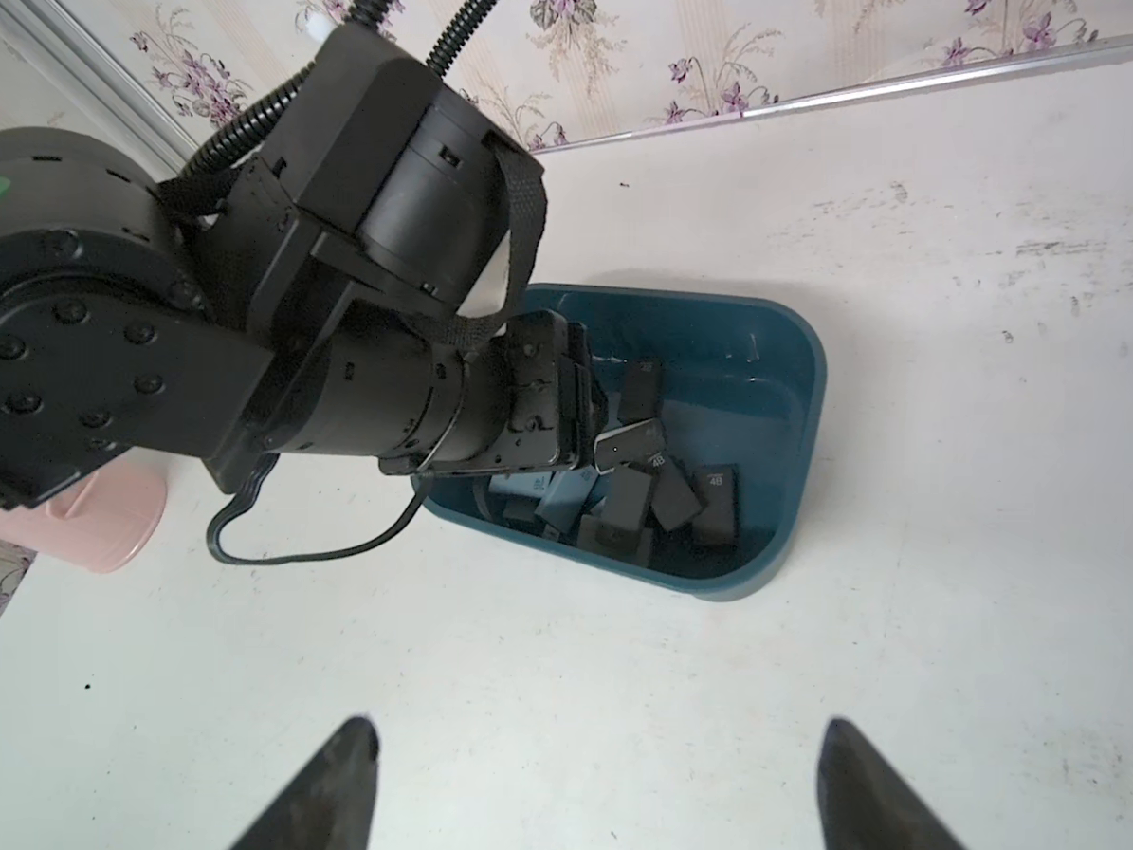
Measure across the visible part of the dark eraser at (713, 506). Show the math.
Real size ≈ 4.4 cm
Edges: (713, 467), (714, 546)
Size in the image = √((714 - 713)² + (546 - 467)²) = 79 px
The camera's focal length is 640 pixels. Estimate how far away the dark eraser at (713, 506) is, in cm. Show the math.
Depth = focal length · real size / size in the image = 640 · 4.4 / 79 = 35.6 cm
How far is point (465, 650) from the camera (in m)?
0.406
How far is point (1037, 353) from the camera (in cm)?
36.8
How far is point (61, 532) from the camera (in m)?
0.513
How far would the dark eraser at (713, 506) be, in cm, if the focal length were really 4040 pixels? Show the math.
Depth = focal length · real size / size in the image = 4040 · 4.4 / 79 = 225.0 cm
